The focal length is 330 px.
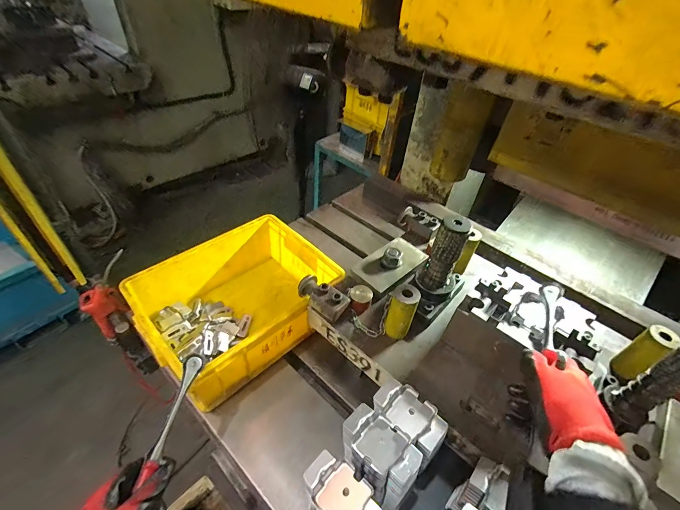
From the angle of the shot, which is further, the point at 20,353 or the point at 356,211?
the point at 20,353

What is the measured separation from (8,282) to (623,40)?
2072 mm

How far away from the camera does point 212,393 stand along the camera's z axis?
21.73 inches

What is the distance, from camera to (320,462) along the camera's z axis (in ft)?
1.281

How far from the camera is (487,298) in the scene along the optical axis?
1.677 feet

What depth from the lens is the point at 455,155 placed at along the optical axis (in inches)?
13.08

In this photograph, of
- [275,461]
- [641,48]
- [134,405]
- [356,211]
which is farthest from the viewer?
[134,405]

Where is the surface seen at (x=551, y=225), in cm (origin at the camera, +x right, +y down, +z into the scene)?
(72.5, -10.1, 114.6)

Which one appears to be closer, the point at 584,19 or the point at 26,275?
the point at 584,19

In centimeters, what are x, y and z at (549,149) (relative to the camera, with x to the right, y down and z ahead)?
(18.4, -9.3, 29.3)

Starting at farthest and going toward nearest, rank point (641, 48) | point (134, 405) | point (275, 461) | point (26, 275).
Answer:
point (134, 405) → point (26, 275) → point (275, 461) → point (641, 48)

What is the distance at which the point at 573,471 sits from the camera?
0.845ft

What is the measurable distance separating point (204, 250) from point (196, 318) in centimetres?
14.1

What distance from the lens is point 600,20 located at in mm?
108

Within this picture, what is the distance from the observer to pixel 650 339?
1.615 feet

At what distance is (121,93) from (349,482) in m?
2.388

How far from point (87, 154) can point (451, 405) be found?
2552 millimetres

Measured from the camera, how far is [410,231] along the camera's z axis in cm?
76.3

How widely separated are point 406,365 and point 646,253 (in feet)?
3.276

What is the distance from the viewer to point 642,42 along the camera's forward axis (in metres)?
0.104

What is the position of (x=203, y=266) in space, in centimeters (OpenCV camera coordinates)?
(-29.0, 2.4, 71.1)

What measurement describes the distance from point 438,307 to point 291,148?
8.145 feet

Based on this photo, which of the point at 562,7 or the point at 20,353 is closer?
the point at 562,7
